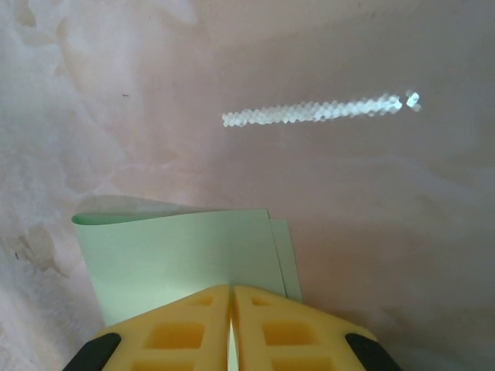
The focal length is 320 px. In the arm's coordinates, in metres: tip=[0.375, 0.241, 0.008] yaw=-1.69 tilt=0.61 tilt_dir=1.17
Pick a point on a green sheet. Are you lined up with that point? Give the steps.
Green sheet: at (147, 260)
Going straight down, the gripper lands at: (235, 299)
Offset right in the picture ≈ -0.034 m
Offset up in the picture ≈ 0.004 m
Picture right, in the arm's axes = (cos(yaw), sin(yaw)) = (cos(-1.69), sin(-1.69)) = (-0.119, -0.993)
Picture up, in the arm's axes = (-sin(yaw), cos(yaw)) = (0.993, -0.119)
Move = offset right × picture right + offset up × picture up = -0.034 × (-0.119, -0.993) + 0.004 × (0.993, -0.119) = (0.008, 0.033) m
Goal = tip + move = (0.375, 0.241) + (0.008, 0.033) = (0.383, 0.274) m
Length of the move = √(0.008² + 0.033²) = 0.034 m
Lined up (within 0.02 m)? 0.034 ≥ 0.02, so no
